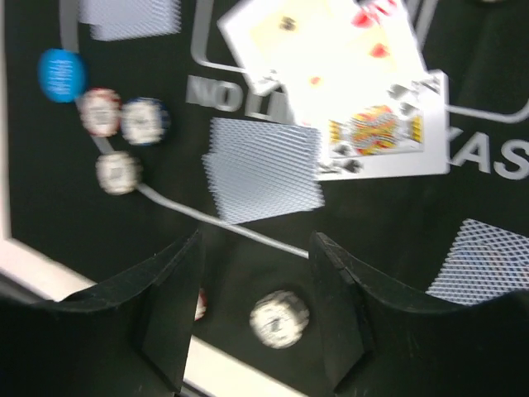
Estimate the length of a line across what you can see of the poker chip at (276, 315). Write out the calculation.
Real span ≈ 4.2 cm
Edges: (262, 298), (298, 341)
Apparent span = √((298 - 262)² + (341 - 298)²) = 56 px
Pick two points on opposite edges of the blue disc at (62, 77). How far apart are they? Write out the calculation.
Real span ≈ 5.1 cm
Edges: (62, 49), (62, 102)
Apparent span = 102 - 49 = 53 px
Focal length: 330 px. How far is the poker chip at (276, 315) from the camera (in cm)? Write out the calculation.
Depth = focal length · real span / apparent span = 330 · 4.2 / 56 = 24.8 cm
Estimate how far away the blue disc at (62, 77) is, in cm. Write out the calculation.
Depth = focal length · real span / apparent span = 330 · 5.1 / 53 = 31.8 cm
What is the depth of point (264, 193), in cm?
26.0
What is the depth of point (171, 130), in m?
0.28
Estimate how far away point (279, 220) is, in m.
0.26
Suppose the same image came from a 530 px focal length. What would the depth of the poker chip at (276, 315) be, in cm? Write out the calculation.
Depth = focal length · real span / apparent span = 530 · 4.2 / 56 = 39.8 cm
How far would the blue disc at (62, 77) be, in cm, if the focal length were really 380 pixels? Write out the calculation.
Depth = focal length · real span / apparent span = 380 · 5.1 / 53 = 36.6 cm
